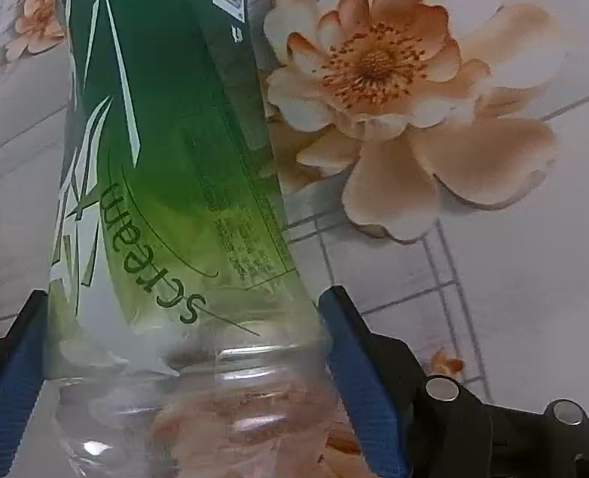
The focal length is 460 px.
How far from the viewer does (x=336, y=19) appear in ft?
0.51

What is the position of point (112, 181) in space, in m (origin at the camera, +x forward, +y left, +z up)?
(0.086, 0.035, 0.011)

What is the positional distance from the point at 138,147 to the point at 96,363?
0.141 feet

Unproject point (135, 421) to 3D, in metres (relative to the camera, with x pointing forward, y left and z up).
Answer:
(0.076, 0.027, -0.034)

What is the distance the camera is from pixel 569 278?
0.377ft

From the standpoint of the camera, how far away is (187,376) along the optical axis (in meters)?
0.08

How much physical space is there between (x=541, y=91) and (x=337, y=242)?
8.1 cm

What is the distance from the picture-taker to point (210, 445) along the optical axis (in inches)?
3.08

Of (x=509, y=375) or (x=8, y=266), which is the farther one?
(x=8, y=266)

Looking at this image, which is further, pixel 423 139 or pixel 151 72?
pixel 423 139

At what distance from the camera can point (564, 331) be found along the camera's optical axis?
4.43 inches

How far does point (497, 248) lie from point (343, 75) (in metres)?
0.07

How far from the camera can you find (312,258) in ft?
0.46

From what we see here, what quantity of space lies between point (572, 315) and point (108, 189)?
0.403ft

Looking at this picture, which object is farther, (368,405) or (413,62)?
(413,62)

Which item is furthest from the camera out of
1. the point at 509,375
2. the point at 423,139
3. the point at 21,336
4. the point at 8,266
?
the point at 8,266

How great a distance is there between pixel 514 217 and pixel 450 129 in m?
0.03

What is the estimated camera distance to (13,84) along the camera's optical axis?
210 millimetres

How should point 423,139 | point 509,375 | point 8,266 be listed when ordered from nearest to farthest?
1. point 509,375
2. point 423,139
3. point 8,266

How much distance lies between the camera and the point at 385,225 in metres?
0.14

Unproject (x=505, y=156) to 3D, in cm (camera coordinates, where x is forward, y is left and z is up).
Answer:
(12.7, -6.4, 2.2)

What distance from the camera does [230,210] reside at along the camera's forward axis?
91mm
